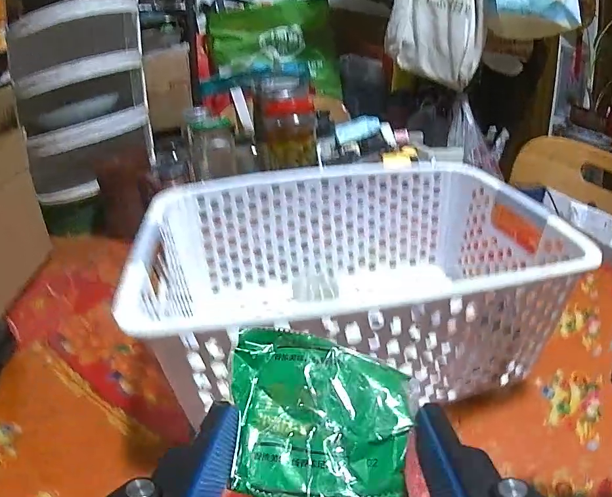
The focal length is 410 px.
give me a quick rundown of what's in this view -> A shiny green packet is at the gripper's jaws, in front of a white plastic basket with lots of holes. The basket sits on an orange-red floral tablecloth. Behind it there's clutter including glass jars, a big green bag and a hanging whitish bag.
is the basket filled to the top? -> No, it's mostly empty.
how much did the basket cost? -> can't tell from the photo
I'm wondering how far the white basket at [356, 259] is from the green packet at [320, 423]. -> 0.307 meters
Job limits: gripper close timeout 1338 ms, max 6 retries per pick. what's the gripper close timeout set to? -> 1338 ms
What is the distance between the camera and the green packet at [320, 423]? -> 0.116 meters
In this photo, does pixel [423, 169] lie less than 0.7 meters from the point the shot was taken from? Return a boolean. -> true
